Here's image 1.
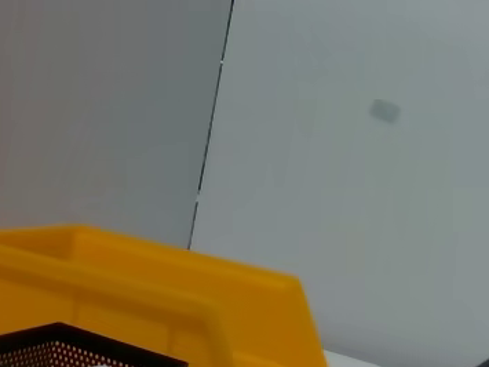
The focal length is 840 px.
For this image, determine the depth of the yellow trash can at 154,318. 47 centimeters
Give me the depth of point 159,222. 91 centimeters
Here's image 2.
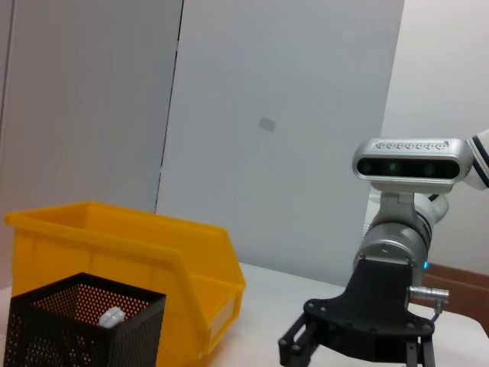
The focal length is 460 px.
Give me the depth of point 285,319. 62 centimeters
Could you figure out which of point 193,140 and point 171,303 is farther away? point 193,140
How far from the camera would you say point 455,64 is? 257 centimeters
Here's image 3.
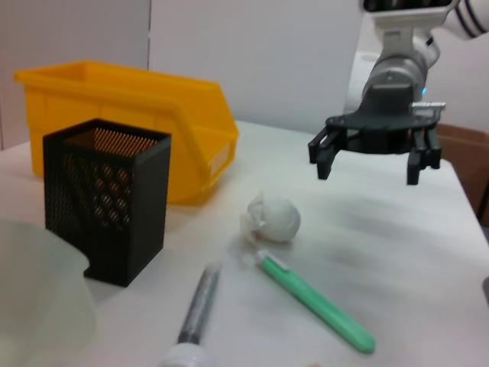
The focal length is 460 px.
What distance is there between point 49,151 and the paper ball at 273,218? 21 centimeters
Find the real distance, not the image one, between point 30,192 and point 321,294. 33 centimeters
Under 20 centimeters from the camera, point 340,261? no
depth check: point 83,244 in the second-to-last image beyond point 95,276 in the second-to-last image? yes
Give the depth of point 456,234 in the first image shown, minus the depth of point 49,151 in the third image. 54 centimeters
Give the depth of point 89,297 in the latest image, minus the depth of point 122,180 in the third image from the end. -57 centimeters
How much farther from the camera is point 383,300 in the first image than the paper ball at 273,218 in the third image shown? 47 centimeters
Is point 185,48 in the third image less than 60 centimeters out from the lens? no
